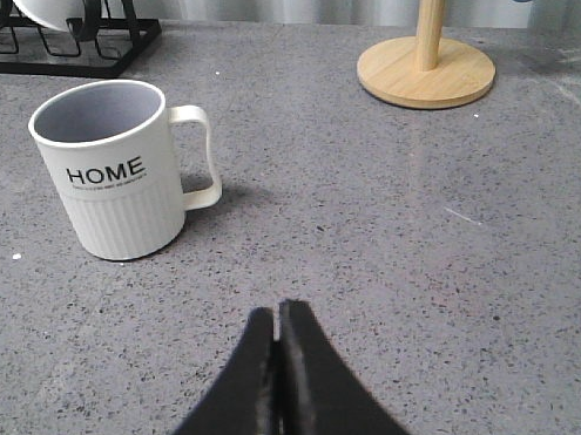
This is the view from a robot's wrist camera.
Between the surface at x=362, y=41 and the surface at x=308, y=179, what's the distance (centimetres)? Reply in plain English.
Estimated: 26.1 cm.
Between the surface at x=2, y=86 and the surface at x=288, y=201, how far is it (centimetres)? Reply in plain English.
It comes to 38.6 cm.
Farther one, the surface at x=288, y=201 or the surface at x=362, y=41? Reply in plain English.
The surface at x=362, y=41 is further away.
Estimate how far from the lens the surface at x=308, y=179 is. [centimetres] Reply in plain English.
44.3 cm or so.
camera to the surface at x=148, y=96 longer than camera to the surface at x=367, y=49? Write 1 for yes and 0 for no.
0
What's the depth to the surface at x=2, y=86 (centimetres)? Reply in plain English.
Approximately 61.5 cm.
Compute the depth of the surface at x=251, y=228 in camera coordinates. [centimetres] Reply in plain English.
40.4 cm, roughly.
